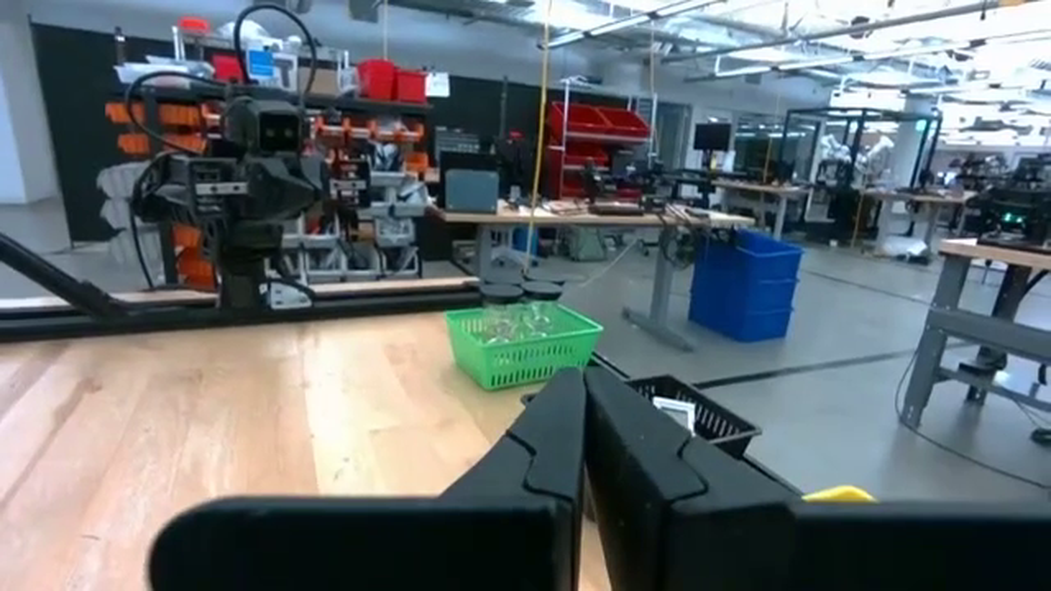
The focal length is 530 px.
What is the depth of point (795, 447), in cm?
209.1
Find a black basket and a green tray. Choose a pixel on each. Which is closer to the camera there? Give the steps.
Black basket: pixel (725, 429), depth ~ 43.0 cm
Green tray: pixel (523, 361), depth ~ 56.6 cm
Compare the depths: 43.0 < 56.6
Closer: black basket
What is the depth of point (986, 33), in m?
4.759
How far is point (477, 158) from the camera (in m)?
2.385
